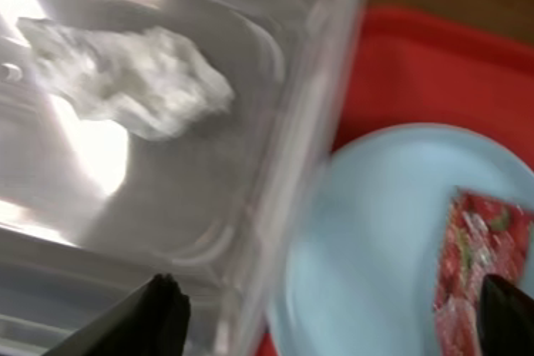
**Of the two upright gridlines in a rule-of-thirds overlay, which one, left or right, is closer to the pale blue plate @ [352, 305]?**
Right.

**Once the photo is flipped top to bottom, which side of the frame holds the pale blue plate @ [352, 305], left or right?**
Right.

